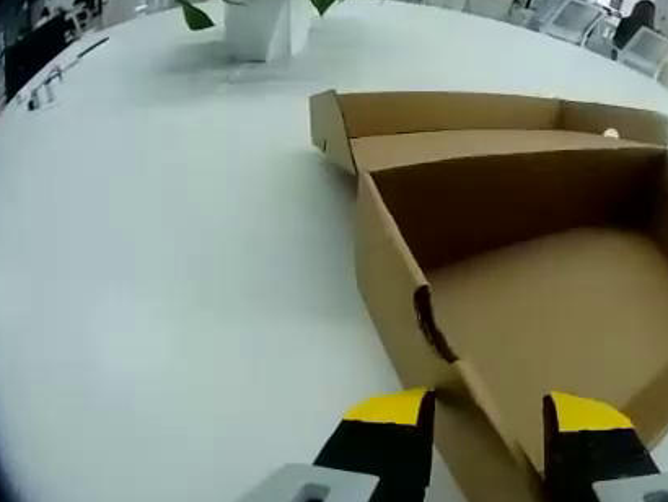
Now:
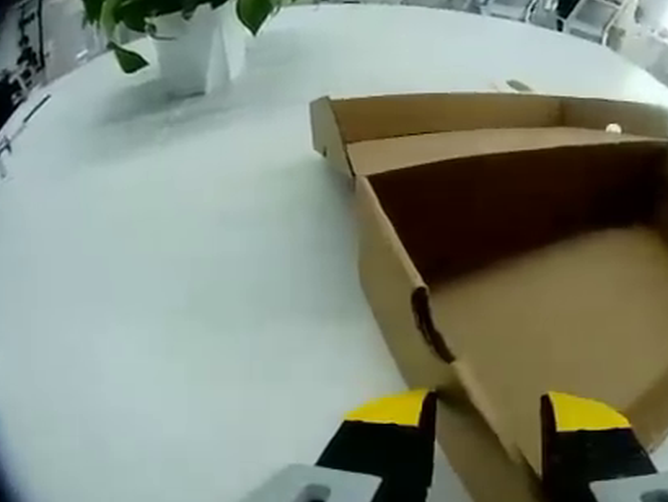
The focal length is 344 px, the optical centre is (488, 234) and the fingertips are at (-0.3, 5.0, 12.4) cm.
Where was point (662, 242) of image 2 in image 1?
[658, 249]
